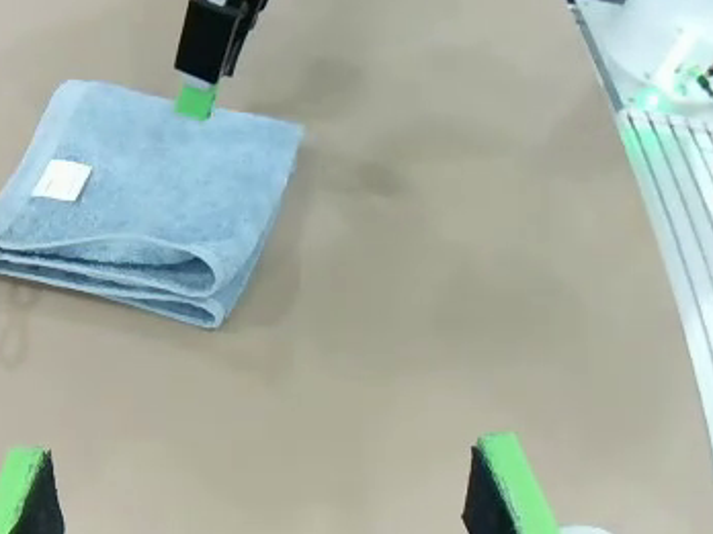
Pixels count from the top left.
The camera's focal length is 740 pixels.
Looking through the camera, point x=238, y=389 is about 401 mm away.
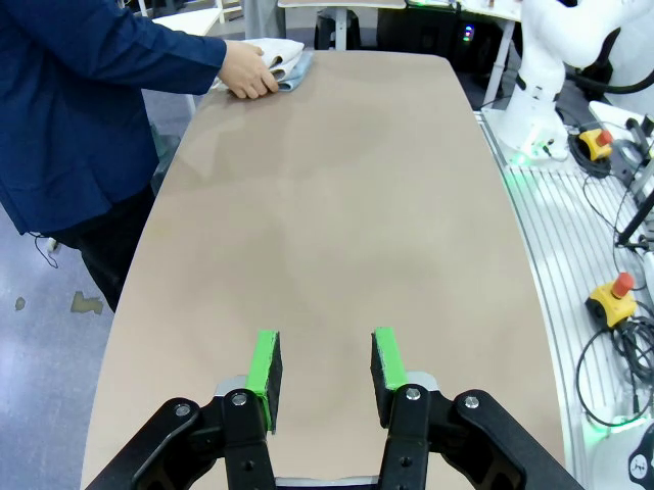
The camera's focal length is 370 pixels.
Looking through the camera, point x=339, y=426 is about 383 mm away.
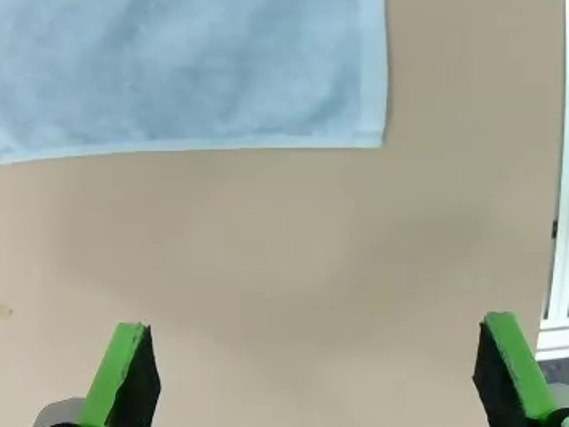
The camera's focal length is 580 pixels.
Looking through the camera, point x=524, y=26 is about 362 mm away.
